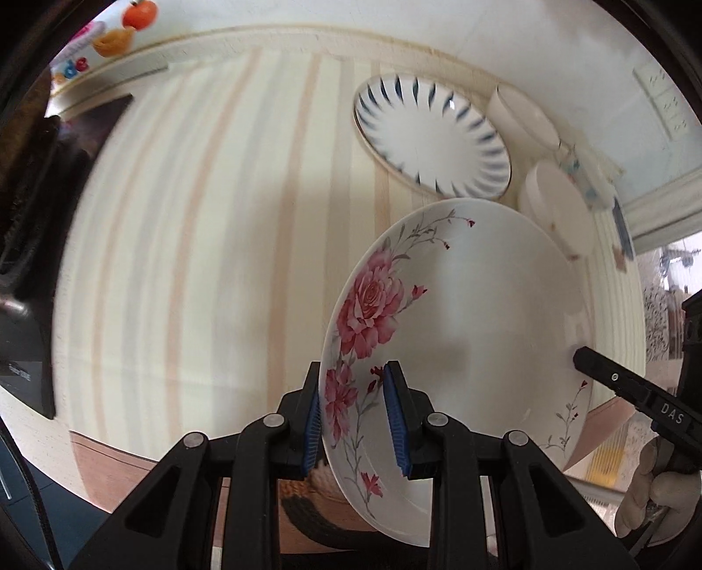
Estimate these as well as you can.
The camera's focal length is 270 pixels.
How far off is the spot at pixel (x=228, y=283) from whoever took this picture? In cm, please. 20.2 centimeters
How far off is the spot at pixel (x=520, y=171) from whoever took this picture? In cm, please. 31.4 centimeters
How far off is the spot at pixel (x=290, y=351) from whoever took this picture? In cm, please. 20.4 centimeters
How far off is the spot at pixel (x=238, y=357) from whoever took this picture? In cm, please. 19.4 centimeters
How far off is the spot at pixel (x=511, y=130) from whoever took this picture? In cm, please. 27.0 centimeters
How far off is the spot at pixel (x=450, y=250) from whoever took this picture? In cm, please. 14.6 centimeters
